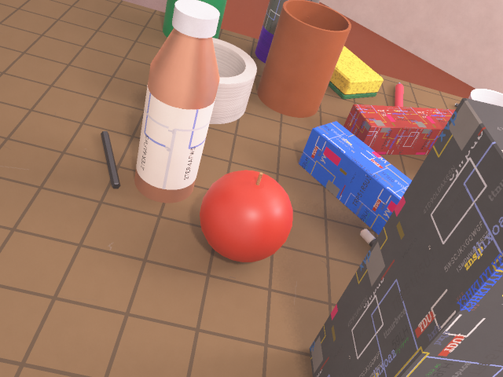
distance camera the spot at pixel 125,246
(Unit: centimetres) Leave out the unit. 36.3
Please report the distance between the lens and the mug near 302,57. (Unit: centimetres) Leave out the unit. 51.7
Could you work out the distance between the spot at pixel 441,360 and the mug near 302,57 (centimetres)? Leave out the unit. 37.2
If I'm looking through this camera, how far away is the bottle near 178,104 (centimetres)? Leave out the unit. 34.6
Which is closest to the camera between the spot at pixel 470,106 and the spot at pixel 192,165? spot at pixel 470,106
Need depth of the spot at pixel 200,10 from the camera. (Unit: centimetres) Leave out the unit. 32.7
How far does the spot at pixel 155,249 lie from the point of view of this shot (centimetres)? Leave out the unit. 36.8
